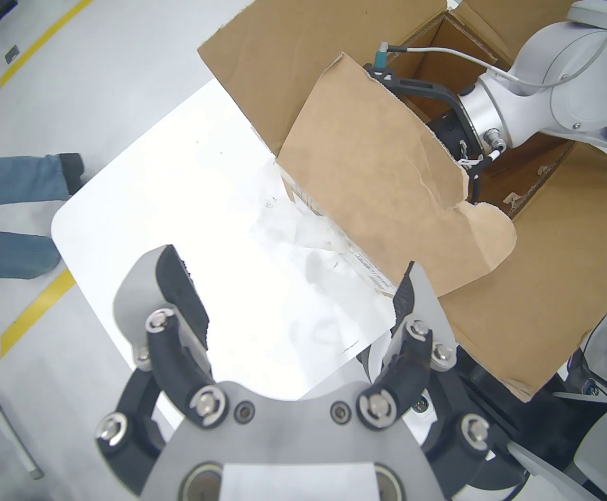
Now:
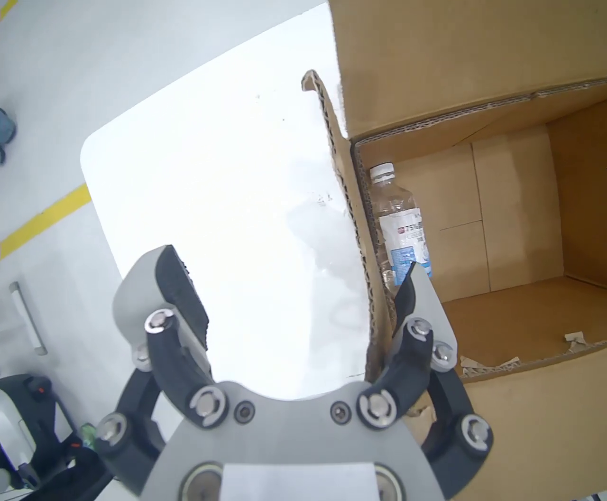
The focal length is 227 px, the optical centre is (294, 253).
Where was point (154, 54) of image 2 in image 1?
[105, 149]
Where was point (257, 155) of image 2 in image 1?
[209, 185]
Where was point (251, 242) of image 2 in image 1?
[221, 256]
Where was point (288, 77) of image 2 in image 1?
[218, 123]
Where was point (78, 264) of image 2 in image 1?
[60, 364]
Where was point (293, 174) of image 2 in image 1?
[242, 191]
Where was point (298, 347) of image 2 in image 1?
[291, 340]
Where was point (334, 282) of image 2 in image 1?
[302, 267]
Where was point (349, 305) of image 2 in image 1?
[322, 283]
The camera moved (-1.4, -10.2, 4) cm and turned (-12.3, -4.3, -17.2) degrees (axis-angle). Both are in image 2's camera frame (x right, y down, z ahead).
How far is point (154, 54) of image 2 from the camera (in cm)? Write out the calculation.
Match in image 1: (105, 149)
Lens distortion: too large to triangulate
Depth by eye ≈ 98.9 cm
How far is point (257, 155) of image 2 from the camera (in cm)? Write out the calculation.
Match in image 1: (209, 185)
Lens distortion: small
With the camera's turn undone = (209, 185) rotated by (12.3, 4.3, 17.2) degrees = (253, 108)
Shift in y = 108 - 155 = -47 px
Pixels from centre = 108 - 253 = -145 px
Depth = (focal length · move down - pixels from centre · move ahead) / shift = (227 · (-10.2) - (-145) · 4) / (-47) = (-2315.4 - (-580)) / (-47) = -1735.4 / (-47) = 36.9 cm
